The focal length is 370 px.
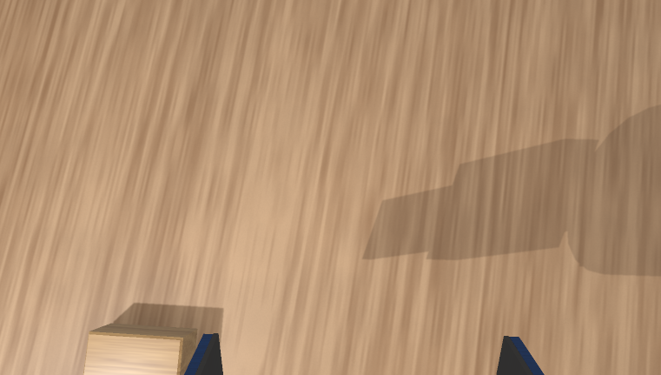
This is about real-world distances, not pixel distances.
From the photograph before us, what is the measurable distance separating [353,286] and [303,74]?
0.432 ft

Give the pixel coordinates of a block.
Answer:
(136, 359)

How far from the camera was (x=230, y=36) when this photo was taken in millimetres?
233

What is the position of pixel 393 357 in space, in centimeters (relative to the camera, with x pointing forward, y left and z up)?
(20.4, -3.5, -9.4)

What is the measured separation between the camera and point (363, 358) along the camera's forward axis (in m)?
0.204

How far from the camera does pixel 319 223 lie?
21.5 centimetres

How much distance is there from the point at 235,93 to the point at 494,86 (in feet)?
0.521

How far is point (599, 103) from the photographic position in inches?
8.56

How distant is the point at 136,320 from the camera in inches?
8.35

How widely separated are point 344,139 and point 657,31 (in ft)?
0.660

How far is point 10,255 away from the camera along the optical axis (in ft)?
0.722

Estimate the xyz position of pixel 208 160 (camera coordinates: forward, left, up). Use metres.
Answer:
(0.223, 0.074, 0.017)

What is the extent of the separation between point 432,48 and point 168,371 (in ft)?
0.773

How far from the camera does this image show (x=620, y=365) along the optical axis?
19.8cm

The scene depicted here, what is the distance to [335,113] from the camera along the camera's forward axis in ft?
0.733
